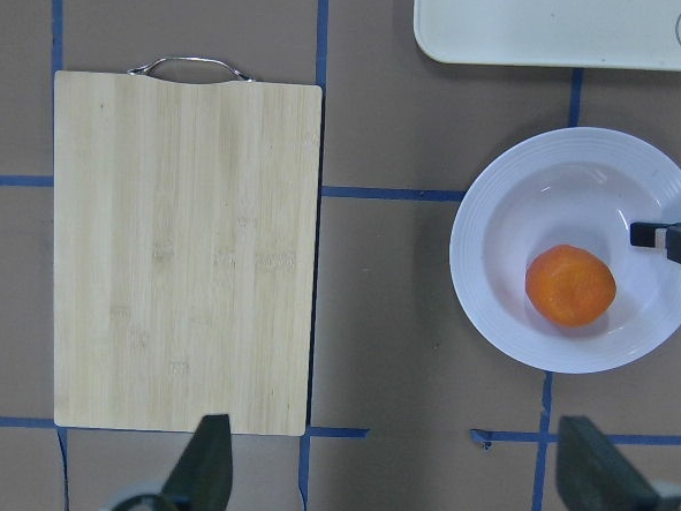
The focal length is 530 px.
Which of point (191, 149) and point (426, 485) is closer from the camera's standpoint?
point (191, 149)

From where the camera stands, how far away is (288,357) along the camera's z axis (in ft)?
1.686

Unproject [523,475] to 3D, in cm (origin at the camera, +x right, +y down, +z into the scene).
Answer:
(18.6, 22.4, 54.6)

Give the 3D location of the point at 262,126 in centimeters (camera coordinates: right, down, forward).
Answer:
(-7.2, -11.9, 49.1)

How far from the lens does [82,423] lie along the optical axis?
515mm

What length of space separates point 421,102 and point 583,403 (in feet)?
1.115

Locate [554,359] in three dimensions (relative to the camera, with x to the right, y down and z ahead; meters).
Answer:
(0.206, 0.100, 0.517)

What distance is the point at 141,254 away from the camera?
1.639 ft

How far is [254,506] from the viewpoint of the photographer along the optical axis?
53.8 centimetres

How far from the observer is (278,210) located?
49.9cm

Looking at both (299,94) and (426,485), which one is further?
(426,485)

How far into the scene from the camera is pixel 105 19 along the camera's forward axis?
481 millimetres

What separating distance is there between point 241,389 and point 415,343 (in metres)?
0.175

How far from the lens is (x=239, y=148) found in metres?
0.493

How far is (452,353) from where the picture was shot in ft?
1.739

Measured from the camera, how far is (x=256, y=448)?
53.1 centimetres

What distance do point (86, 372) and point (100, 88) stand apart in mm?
267

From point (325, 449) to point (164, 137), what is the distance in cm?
33.9

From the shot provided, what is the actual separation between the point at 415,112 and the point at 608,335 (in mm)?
284

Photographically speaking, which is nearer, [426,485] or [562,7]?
[562,7]

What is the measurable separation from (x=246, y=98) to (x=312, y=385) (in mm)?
281
